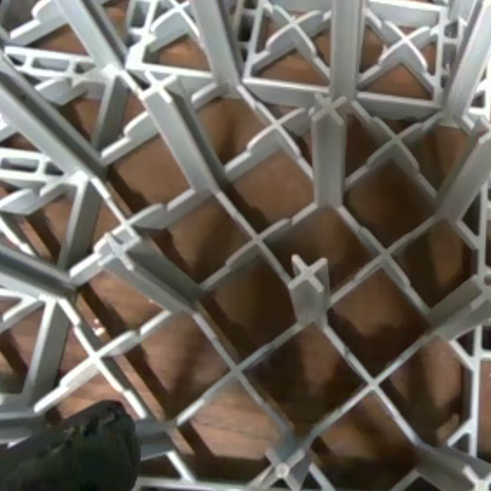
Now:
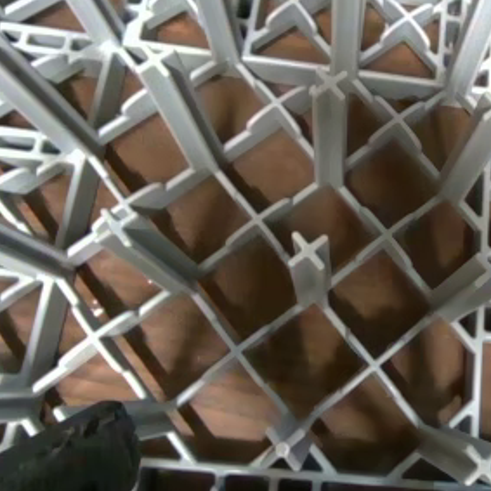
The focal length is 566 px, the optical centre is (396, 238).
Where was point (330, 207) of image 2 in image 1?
[329, 226]
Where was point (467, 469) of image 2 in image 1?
[465, 489]
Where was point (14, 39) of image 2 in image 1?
[19, 62]
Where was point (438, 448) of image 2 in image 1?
[436, 467]
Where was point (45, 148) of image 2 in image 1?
[49, 169]
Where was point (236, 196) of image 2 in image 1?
[237, 217]
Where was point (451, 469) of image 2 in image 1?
[449, 488]
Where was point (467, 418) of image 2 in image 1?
[465, 437]
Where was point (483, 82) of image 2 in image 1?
[479, 103]
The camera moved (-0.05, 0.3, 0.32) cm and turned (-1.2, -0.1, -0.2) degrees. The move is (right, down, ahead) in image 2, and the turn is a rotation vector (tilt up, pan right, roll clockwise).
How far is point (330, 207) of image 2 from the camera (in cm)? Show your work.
Match in image 1: (329, 226)
Lens distortion: small
With the camera's turn undone = (329, 226) rotated by (1.2, 0.1, 0.2) degrees = (330, 214)
Disparity in y = 214 − 207 = 7 px, too small to triangulate
Depth by eye ≈ 25.5 cm
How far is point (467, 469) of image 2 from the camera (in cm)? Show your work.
Match in image 1: (465, 489)
Lens distortion: small
With the camera's turn undone = (465, 489) rotated by (1.2, 0.1, 0.2) degrees = (465, 475)
Disparity in y = 475 − 469 = 6 px, too small to triangulate
Depth by eye ≈ 15.7 cm
